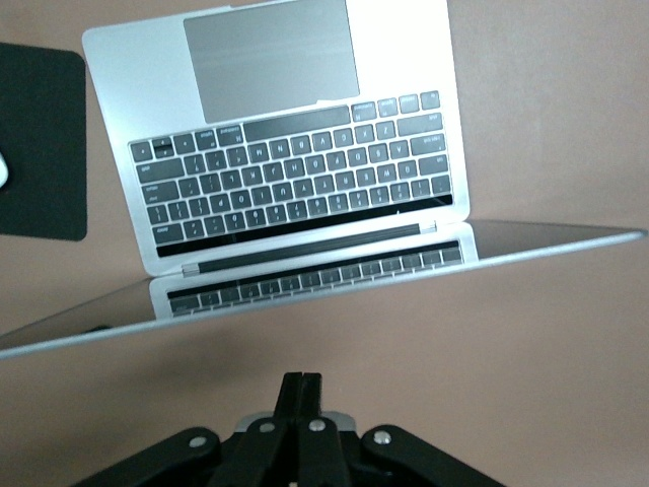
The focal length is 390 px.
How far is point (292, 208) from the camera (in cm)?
35.2
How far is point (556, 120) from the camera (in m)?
0.354
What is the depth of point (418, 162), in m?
0.352
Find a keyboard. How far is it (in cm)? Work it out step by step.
Position in the image: (285, 175)
Endpoints: (143, 199), (446, 144)
Apparent span = sqrt((446 - 143)^2 + (199 - 144)^2) = 308 px
True span: about 27.2 cm
Distance = focal length * true span / apparent span = 390 * 27.2 / 308 = 34.4 cm
